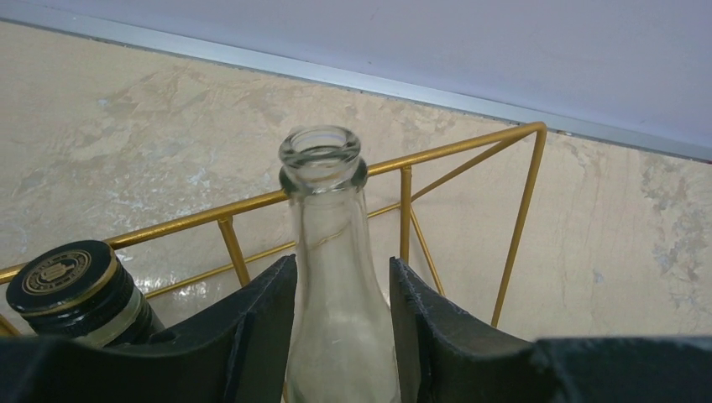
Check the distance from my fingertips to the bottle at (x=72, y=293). 0.089 m.
